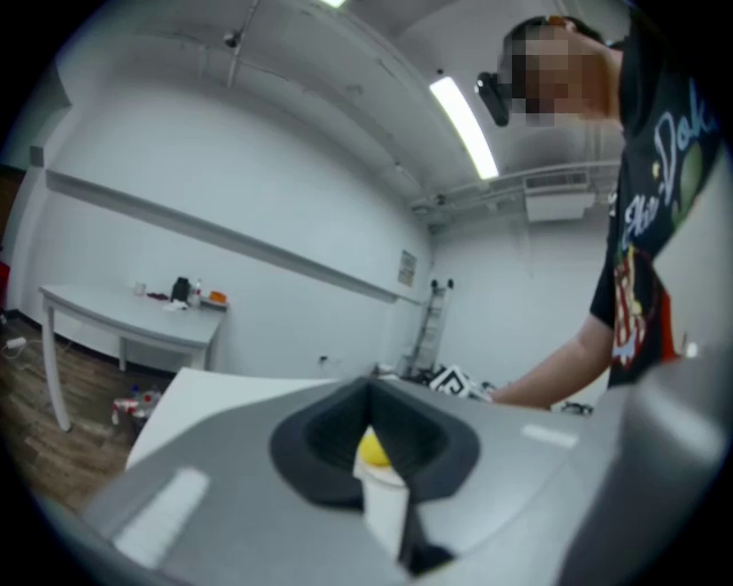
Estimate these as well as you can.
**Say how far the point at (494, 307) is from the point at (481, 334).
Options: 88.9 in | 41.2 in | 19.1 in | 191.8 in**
19.1 in

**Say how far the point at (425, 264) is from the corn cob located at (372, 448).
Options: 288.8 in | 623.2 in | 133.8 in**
133.8 in

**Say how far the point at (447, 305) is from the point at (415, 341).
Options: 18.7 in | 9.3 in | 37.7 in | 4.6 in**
37.7 in

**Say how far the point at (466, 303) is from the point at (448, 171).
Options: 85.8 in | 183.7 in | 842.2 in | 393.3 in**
85.8 in

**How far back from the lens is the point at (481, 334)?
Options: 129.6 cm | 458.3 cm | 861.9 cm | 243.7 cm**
243.7 cm

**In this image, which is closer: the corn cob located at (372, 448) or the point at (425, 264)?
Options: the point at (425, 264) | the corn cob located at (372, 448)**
the corn cob located at (372, 448)

